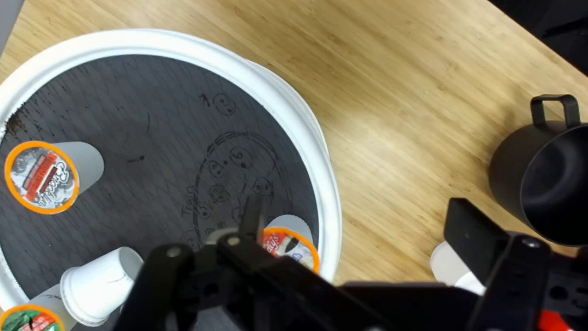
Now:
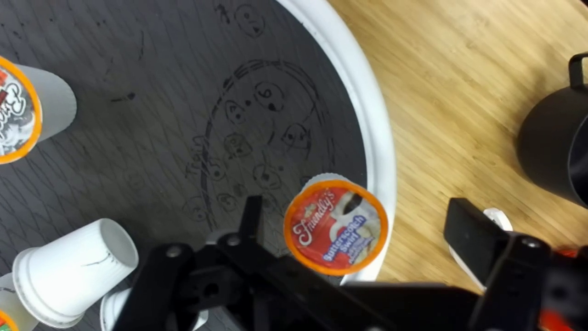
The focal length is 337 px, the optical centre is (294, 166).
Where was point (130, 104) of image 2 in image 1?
[141, 163]
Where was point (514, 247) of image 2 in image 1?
on the gripper
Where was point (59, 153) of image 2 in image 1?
[92, 198]
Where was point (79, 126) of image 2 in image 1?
[106, 179]
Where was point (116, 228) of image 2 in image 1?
[132, 254]
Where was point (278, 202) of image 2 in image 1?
hidden
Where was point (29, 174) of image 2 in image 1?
[71, 213]
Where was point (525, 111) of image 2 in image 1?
[496, 143]
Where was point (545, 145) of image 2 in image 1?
[505, 179]
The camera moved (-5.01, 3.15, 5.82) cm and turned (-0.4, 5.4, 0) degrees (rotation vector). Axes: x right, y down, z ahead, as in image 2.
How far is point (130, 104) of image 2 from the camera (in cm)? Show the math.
Same point in image 1: (141, 163)
Lens distortion: small
Corrected for the turn = (141, 163) rotated by (0.4, -5.4, 0) degrees = (101, 160)
Shift in y = 160 - 104 = 56 px
Pixels from centre = 160 - 166 = -6 px
Depth = (focal length × move down - pixels from centre × move ahead) / shift = (337 × 3.15 - (-6) × 5.82) / 56 = (1061.55 - (-34.92)) / 56 = 1096.47 / 56 = 19.6 cm
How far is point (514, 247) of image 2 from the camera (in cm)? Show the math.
Same point in image 1: it moves with the camera, so can't triangulate
Estimated depth ≈ 11.1 cm
